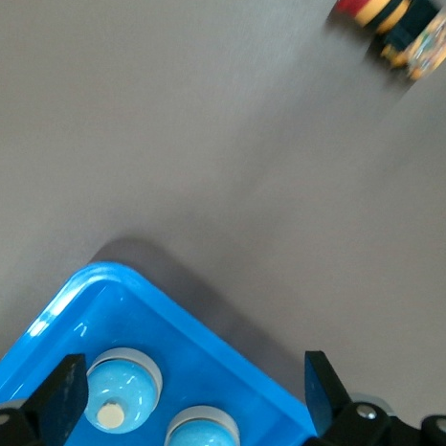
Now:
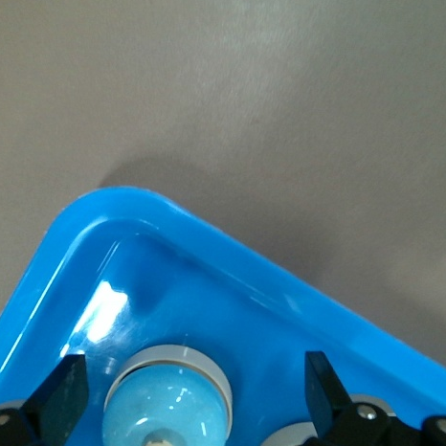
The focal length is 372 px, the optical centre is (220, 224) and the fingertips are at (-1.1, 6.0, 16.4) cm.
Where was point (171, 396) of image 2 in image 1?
[124, 379]
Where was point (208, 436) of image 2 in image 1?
[142, 405]
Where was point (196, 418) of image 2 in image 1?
[137, 394]
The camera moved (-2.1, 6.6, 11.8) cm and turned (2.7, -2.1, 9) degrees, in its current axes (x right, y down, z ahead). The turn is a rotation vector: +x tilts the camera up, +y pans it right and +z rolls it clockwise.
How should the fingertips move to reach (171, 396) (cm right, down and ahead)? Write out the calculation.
Same point in image 1: (124, 379)
Lens distortion: small
Corrected for the turn = (124, 379) rotated by (-2.7, 2.1, -9) degrees = (163, 411)
Disparity in y = 411 − 396 = 15 px
Pixels from centre = 411 − 224 = 187 px
Depth = (focal length × move down − pixels from centre × move ahead) ÷ disparity = (372 × 6.6 − 187 × 11.8) ÷ 15 = (2455.2 − 2206.6) ÷ 15 = 248.6 ÷ 15 = 16.6 cm
Right of the camera = (x − centre x) × depth ÷ focal length = (171 − 220) × 16.6 ÷ 372 = -2.2 cm
Down from the camera = (y − centre y) × depth ÷ focal length = (396 − 224) × 16.6 ÷ 372 = 7.7 cm
From the fingertips = (right, down, depth) − fingertips = (-2.2, 7.7, 16.6) − (-1.1, 6.0, 16.4) = (-1.1, 1.7, 0.2) cm
If I closed now, would that point be between the fingertips? no
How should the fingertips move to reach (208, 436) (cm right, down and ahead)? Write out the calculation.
Same point in image 1: (142, 405)
Lens distortion: small
Corrected for the turn = (142, 405) rotated by (-2.7, 2.1, -9) degrees = (185, 435)
Disparity in x = 185 − 208 = -23 px
Pixels from centre = 185 − 220 = -35 px
Depth = (focal length × move right − pixels from centre × move ahead) ÷ disparity = (372 × (-2.1) − (-35) × 11.8) ÷ (-23) = (-781.2 − (-413)) ÷ (-23) = -368.2 ÷ (-23) = 16.0 cm
Right of the camera = (x − centre x) × depth ÷ focal length = (208 − 220) × 16.0 ÷ 372 = -0.5 cm
Down from the camera = (y − centre y) × depth ÷ focal length = (436 − 224) × 16.0 ÷ 372 = 9.1 cm
From the fingertips = (right, down, depth) − fingertips = (-0.5, 9.1, 16.0) − (-1.1, 6.0, 16.4) = (0.6, 3.1, -0.4) cm
If I closed now, would that point be between the fingertips? no
